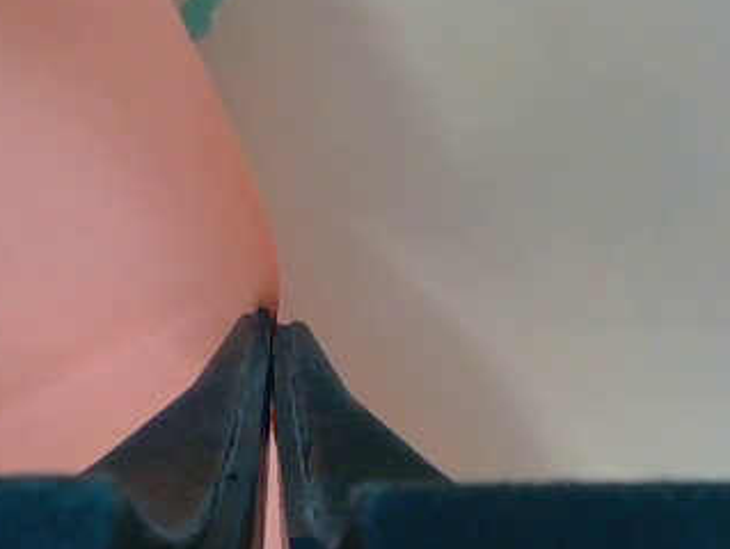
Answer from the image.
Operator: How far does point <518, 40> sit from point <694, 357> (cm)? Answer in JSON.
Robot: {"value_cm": 7.8}
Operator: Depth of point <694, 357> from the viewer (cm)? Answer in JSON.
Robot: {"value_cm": 19.6}
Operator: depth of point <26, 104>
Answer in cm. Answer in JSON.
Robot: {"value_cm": 15.4}
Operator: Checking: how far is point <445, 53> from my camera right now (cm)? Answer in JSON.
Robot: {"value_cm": 16.8}
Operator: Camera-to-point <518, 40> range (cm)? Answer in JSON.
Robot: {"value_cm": 16.8}
